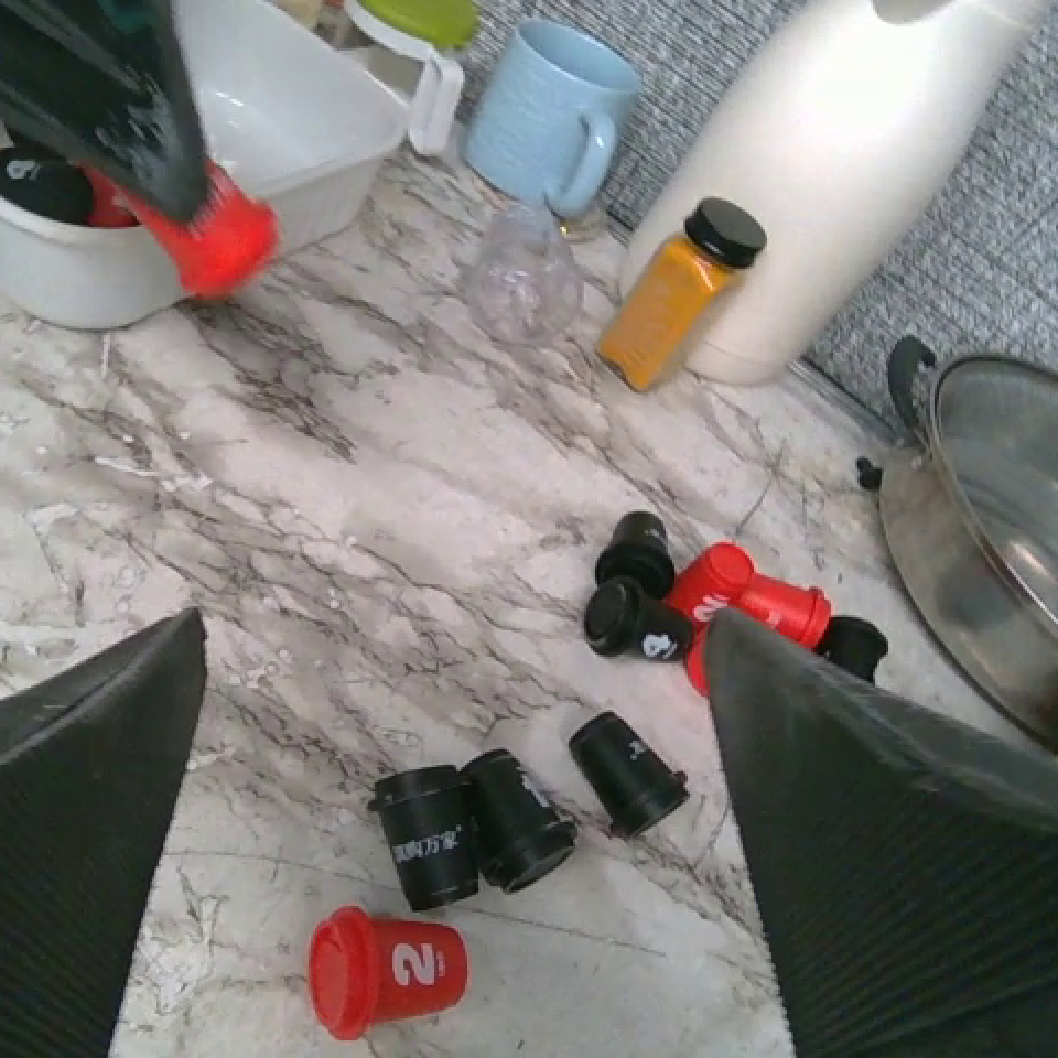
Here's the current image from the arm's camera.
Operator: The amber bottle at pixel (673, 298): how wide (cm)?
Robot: 4.3 cm
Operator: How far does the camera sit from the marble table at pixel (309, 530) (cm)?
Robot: 37.4 cm
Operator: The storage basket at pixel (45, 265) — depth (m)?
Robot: 0.345 m
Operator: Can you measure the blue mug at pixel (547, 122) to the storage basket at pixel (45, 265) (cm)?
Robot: 32.7 cm
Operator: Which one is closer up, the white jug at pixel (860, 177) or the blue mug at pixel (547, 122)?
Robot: the white jug
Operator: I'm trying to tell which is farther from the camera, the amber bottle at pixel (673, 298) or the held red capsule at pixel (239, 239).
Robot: the amber bottle
